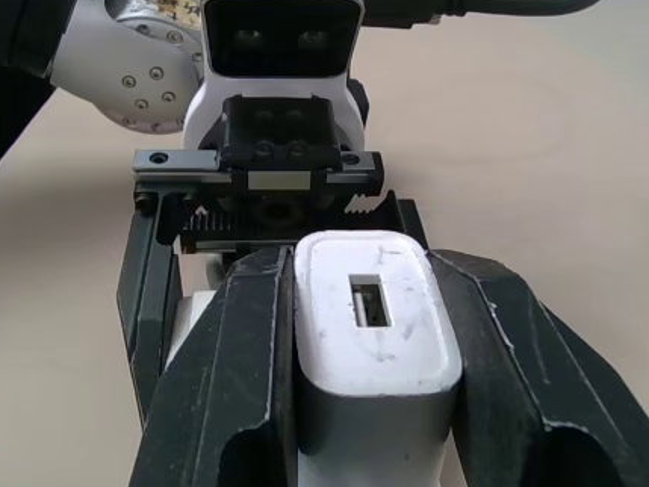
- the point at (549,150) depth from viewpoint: 0.336 meters.
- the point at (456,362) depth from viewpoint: 0.080 meters.
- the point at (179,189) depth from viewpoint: 0.174 meters.
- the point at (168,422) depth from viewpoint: 0.061 meters.
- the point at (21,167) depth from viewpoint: 0.294 meters.
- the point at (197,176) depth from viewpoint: 0.173 meters.
